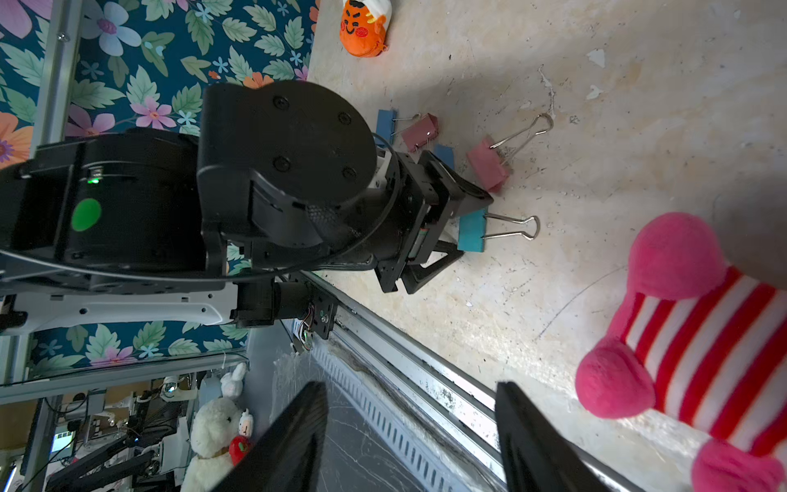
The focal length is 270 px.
1. Is the pink-and-red striped plush toy seen at column 697, row 340 less than 67 mm away from the gripper tips or not? (Y/N)
N
